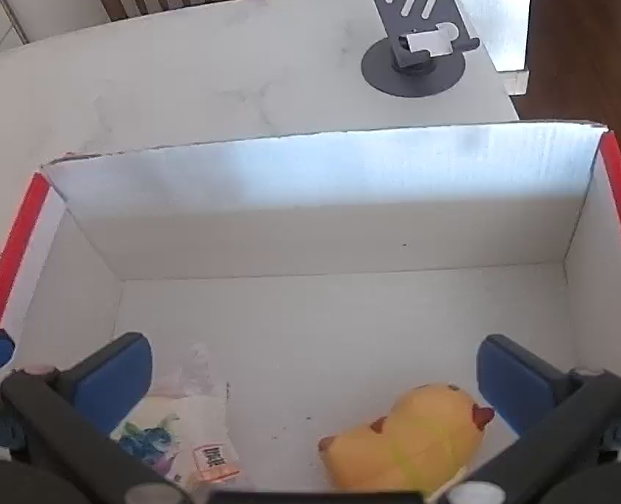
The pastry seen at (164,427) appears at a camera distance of 23.4 cm.
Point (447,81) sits 39.3 cm from the camera.
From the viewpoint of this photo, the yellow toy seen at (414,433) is 21.6 cm away.
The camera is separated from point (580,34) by 153.2 cm.
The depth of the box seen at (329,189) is 25.6 cm.
